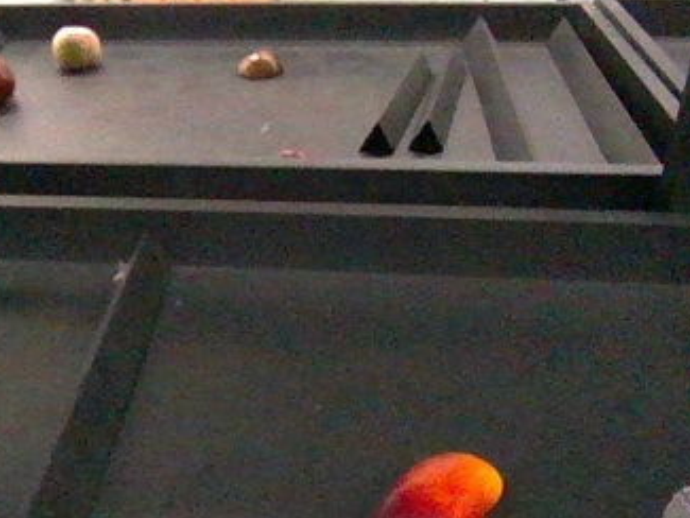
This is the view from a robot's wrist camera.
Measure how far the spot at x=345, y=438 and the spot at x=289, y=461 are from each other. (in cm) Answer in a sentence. Between the spot at x=345, y=438 and the spot at x=289, y=461, the distance is 5.3 cm.
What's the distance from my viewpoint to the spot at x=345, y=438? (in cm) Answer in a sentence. The scene depth at the spot at x=345, y=438 is 69.2 cm.
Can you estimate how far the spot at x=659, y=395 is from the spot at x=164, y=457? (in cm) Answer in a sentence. The Euclidean distance from the spot at x=164, y=457 to the spot at x=659, y=395 measures 43.0 cm.
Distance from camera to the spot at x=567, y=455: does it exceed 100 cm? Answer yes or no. no
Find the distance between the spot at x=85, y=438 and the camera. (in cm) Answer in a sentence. From the viewpoint of this photo, the spot at x=85, y=438 is 63.4 cm away.
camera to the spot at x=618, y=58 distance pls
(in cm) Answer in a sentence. In camera coordinates, the spot at x=618, y=58 has a depth of 137.7 cm.
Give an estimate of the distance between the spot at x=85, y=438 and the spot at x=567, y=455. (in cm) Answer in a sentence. The segment joining the spot at x=85, y=438 and the spot at x=567, y=455 has a length of 38.2 cm.
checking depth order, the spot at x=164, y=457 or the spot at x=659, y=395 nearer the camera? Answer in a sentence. Of the spot at x=659, y=395 and the spot at x=164, y=457, the one nearer the lens is the spot at x=164, y=457.
